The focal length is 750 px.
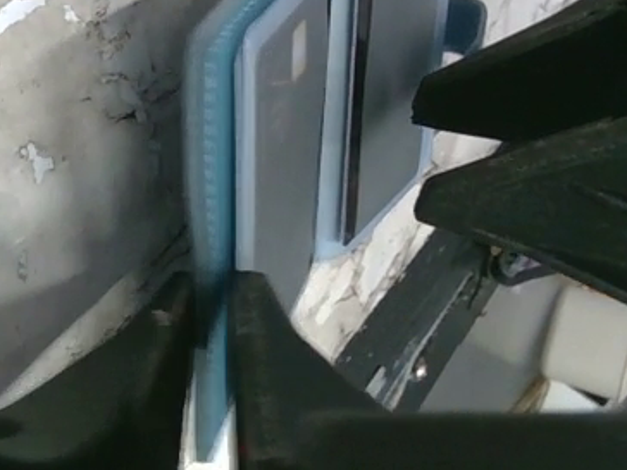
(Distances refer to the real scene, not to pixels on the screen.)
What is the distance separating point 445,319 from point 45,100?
12.44 inches

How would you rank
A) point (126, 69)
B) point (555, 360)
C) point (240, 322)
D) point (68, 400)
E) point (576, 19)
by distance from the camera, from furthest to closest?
point (555, 360)
point (576, 19)
point (126, 69)
point (240, 322)
point (68, 400)

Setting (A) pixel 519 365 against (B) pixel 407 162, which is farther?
(A) pixel 519 365

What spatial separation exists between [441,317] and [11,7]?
319 mm

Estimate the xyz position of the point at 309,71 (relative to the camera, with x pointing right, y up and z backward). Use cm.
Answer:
(-0.1, 3.6, -16.4)

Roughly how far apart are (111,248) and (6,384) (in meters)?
0.032

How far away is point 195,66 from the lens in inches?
4.97

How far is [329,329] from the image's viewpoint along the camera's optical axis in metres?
0.271

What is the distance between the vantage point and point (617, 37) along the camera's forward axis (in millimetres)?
198

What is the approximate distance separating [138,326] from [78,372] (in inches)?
0.74

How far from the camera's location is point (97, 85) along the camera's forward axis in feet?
0.425

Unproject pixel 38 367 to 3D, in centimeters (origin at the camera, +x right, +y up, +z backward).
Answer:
(-5.3, -2.6, -14.1)

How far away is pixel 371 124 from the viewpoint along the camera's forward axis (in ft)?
0.681

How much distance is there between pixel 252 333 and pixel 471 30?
16.4 cm

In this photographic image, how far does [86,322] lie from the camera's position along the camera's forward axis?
14.9cm

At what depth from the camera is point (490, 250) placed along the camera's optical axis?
0.449 metres

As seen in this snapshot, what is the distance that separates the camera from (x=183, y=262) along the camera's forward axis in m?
0.173

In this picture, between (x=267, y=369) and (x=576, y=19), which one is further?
(x=576, y=19)

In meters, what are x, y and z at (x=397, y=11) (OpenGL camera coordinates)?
(0.022, 0.060, -0.198)

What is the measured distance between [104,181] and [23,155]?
0.070ft

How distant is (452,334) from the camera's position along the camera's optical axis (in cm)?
43.2

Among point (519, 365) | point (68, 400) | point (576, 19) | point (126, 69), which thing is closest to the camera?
point (68, 400)

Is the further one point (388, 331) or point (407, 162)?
point (388, 331)
